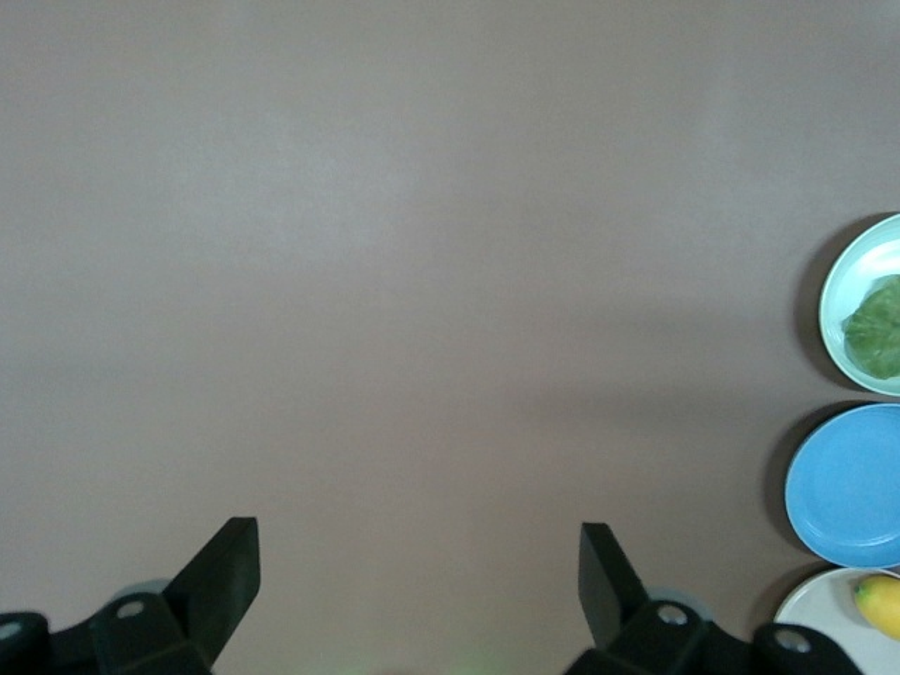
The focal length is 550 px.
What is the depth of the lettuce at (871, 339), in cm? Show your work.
Real size ≈ 8.9 cm
Edges: (871, 291), (871, 376)
Apparent size = 376 − 291 = 85 px
Distance from the camera = focal length × real size / apparent size = 550 × 8.9 / 85 = 57.6 cm
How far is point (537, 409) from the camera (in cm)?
59.0
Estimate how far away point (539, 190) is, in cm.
54.2
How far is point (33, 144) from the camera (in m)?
0.54
